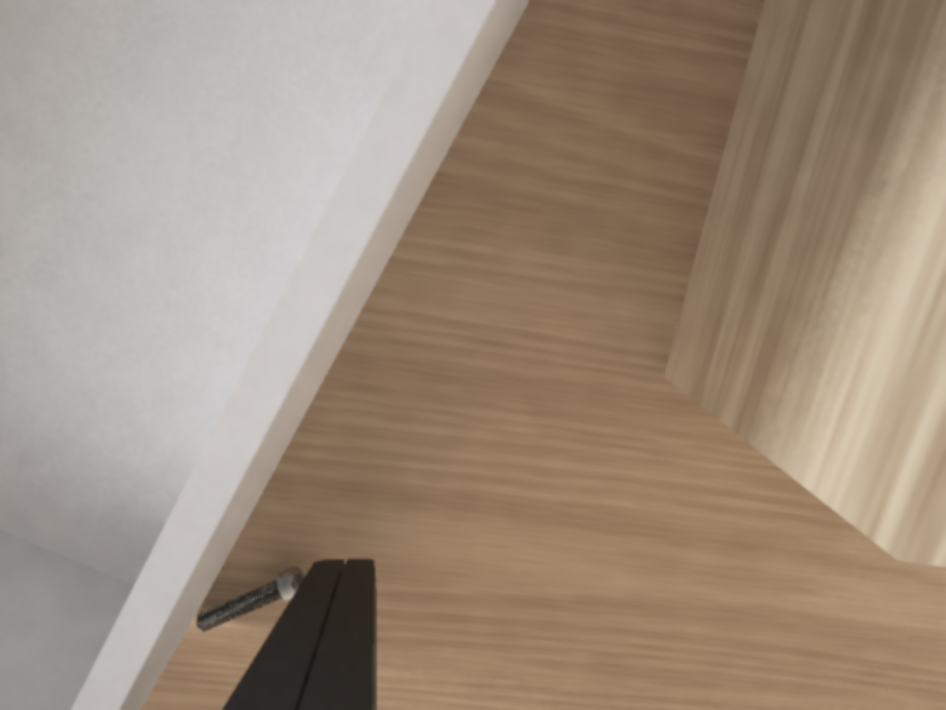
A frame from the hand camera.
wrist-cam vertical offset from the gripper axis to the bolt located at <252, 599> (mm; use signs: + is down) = 7
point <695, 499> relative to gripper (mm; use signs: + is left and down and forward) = -72, -10, 8
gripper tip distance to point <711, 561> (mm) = 78
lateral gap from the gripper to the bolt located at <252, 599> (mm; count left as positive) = 20
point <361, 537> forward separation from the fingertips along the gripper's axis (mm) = 6
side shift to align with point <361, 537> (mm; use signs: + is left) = -2
